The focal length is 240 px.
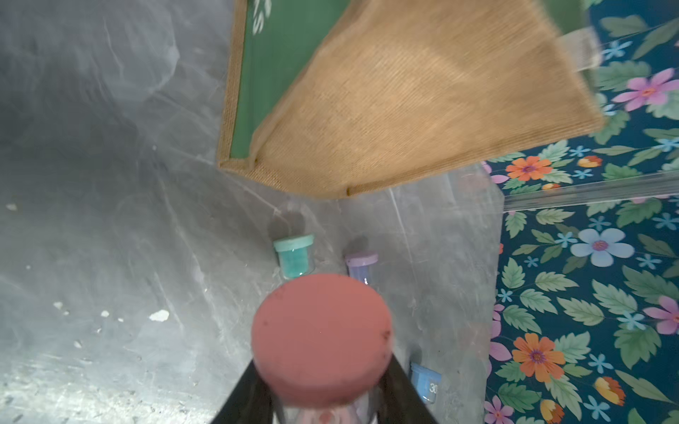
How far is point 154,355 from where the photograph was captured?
0.197m

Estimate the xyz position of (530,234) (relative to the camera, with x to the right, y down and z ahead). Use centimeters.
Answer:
(54.2, 5.3, 63.4)

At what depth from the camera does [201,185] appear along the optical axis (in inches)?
9.04

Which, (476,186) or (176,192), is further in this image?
(476,186)

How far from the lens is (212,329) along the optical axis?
0.223m

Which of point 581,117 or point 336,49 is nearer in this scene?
point 336,49

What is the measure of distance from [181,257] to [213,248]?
0.087 feet

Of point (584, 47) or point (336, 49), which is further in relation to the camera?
point (584, 47)

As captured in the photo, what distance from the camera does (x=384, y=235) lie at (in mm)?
368

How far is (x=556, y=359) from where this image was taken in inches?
19.69

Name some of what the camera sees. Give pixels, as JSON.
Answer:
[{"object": "pink hourglass", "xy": [322, 334]}]

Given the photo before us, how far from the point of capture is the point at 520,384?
52.1 centimetres

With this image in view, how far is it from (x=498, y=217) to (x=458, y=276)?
256mm

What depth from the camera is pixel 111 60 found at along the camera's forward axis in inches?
7.85

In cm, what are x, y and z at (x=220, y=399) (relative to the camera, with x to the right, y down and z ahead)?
(-10.1, 16.3, 22.1)

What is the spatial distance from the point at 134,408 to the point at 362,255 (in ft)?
0.824

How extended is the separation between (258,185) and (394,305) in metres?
0.263

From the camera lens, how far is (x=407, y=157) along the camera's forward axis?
0.202 metres
